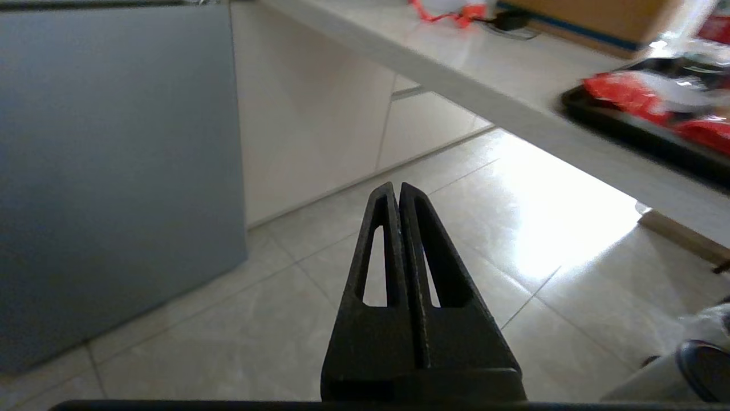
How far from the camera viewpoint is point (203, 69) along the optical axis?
0.805 metres

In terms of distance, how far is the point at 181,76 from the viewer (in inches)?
30.93

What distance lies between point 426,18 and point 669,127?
429mm

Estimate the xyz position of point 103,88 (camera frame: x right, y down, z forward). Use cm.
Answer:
(-50.9, -22.6, 70.1)

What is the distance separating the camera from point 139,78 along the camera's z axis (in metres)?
0.734

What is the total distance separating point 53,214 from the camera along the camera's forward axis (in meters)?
0.751

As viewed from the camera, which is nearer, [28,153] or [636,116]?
[636,116]

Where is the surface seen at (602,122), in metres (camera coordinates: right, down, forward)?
(0.260, -0.093, 0.403)

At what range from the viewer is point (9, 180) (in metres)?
0.668

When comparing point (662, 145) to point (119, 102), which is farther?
point (119, 102)

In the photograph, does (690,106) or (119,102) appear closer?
(690,106)

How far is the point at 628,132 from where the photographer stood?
1.265 feet

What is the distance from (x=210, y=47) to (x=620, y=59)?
81.1 centimetres

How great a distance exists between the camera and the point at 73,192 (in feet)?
2.475

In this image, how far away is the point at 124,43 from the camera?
26.69 inches

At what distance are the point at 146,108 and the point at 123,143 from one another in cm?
9.0

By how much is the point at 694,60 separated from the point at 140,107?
1010mm
